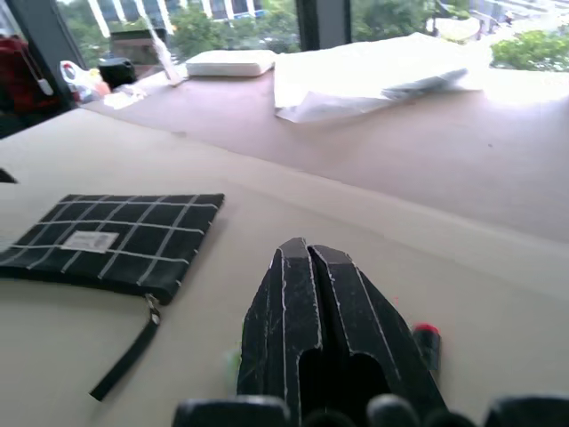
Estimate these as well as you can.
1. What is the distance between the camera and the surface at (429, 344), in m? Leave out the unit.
0.20
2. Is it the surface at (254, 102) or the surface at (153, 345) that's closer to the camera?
surface at (153, 345)
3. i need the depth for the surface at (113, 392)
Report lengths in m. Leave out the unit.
0.22
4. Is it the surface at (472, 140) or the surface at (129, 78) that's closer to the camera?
surface at (472, 140)
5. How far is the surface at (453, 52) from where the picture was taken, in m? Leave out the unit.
0.52
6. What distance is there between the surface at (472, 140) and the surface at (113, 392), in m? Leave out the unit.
0.42
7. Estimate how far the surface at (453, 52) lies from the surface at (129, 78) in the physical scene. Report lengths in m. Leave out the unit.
0.78
